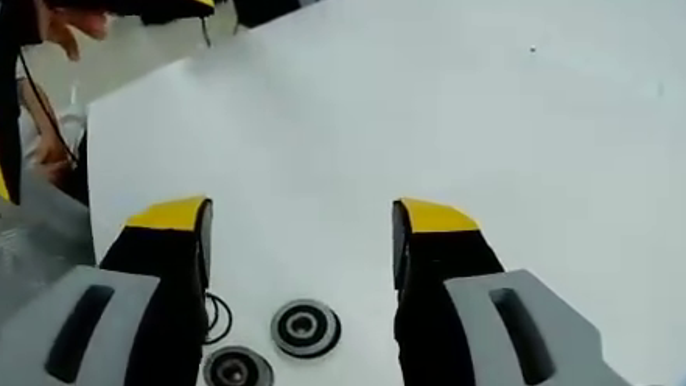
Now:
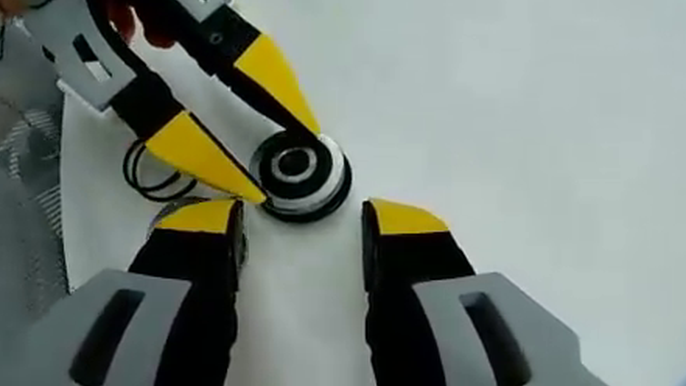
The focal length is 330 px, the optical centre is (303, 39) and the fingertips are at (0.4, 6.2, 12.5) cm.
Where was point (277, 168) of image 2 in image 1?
[290, 328]
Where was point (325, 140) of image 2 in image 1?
[321, 307]
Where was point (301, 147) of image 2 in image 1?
[305, 313]
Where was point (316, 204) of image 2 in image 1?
[318, 347]
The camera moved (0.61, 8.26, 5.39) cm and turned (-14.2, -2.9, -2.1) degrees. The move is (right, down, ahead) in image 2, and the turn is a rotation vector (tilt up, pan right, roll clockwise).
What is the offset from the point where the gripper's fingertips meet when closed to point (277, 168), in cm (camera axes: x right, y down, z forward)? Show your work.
Match in image 1: (290, 328)
Lens distortion: too large to triangulate
Depth ≈ 13.2 cm
Right of the camera ≈ -1.1 cm
Down from the camera ≈ 5.5 cm
Offset = (right, down, depth) - fingertips = (-1.1, 5.5, 13.2) - (0.4, 6.2, 12.5) = (-1.5, -0.7, 0.7) cm
Would closing now pinch that exact spot? maybe
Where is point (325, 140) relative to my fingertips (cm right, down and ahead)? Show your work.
Match in image 1: (321, 307)
Lens distortion: too large to triangulate
Depth ≈ 14.0 cm
Right of the camera ≈ 1.0 cm
Down from the camera ≈ 4.5 cm
Offset = (right, down, depth) - fingertips = (1.0, 4.5, 14.0) - (0.4, 6.2, 12.5) = (0.6, -1.7, 1.5) cm
Would closing now pinch that exact spot? maybe
